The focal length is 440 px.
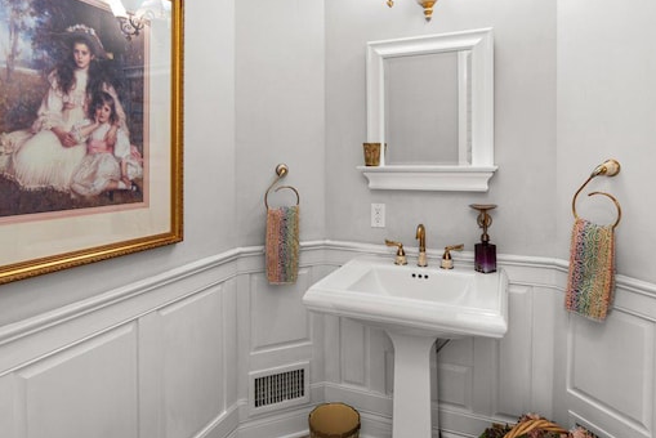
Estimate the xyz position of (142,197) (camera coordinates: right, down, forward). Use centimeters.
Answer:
(-63, -7, 152)

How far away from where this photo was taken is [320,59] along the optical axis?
216cm

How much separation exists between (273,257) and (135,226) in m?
0.67

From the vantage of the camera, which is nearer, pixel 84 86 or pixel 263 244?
pixel 84 86

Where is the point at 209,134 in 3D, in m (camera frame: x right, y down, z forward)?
(-0.49, -0.35, 1.85)

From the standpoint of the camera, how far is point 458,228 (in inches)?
78.0

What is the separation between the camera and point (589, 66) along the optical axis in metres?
1.62

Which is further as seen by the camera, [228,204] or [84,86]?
[228,204]

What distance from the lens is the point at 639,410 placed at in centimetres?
154

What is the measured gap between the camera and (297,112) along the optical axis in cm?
212

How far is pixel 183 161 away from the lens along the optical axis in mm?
1708

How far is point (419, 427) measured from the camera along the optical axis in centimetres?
172

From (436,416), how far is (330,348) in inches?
23.1

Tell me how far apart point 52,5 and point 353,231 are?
4.83ft

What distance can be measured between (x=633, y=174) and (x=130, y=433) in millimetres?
1938

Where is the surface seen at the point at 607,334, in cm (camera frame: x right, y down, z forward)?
(104, 43, 164)

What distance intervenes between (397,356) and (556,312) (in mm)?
699

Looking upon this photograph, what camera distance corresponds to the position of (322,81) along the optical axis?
7.11 ft

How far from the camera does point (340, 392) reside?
7.46 ft

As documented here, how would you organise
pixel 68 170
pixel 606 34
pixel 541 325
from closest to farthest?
1. pixel 68 170
2. pixel 606 34
3. pixel 541 325

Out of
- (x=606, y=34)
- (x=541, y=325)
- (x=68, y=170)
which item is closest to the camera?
(x=68, y=170)

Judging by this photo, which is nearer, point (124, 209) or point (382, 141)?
point (124, 209)

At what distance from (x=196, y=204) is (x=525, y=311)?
1.45 m
